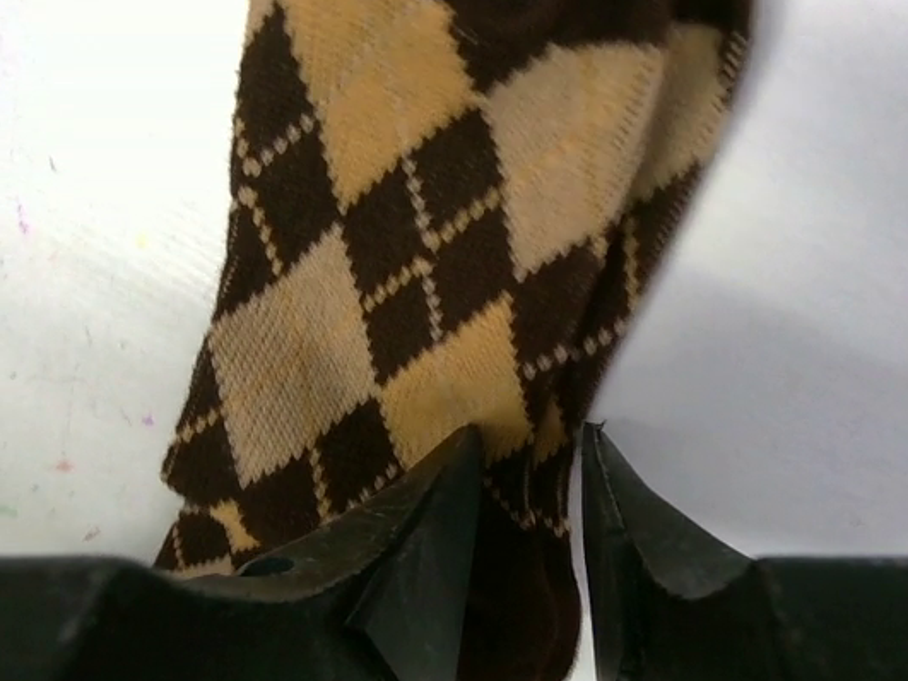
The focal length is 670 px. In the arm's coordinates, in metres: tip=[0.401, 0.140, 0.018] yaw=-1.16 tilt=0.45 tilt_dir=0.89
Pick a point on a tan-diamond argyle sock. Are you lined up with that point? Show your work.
Tan-diamond argyle sock: at (476, 134)
Spot straight below the gripper: (528, 444)
Offset right in the image ≈ -0.008 m
Offset up in the image ≈ 0.066 m
Image right, in the arm's axes = (cos(yaw), sin(yaw)) = (cos(-1.16), sin(-1.16)) = (0.399, -0.917)
Image up, in the arm's axes = (-sin(yaw), cos(yaw)) = (0.917, 0.399)
Move = offset right * image right + offset up * image up = -0.008 * (0.399, -0.917) + 0.066 * (0.917, 0.399) = (0.057, 0.034) m
New position = tip + move = (0.401, 0.140) + (0.057, 0.034) = (0.458, 0.174) m
Distance to move = sqrt(0.057^2 + 0.034^2) = 0.066 m
Lined up (within 0.02 m)? 0.066 >= 0.02, so no
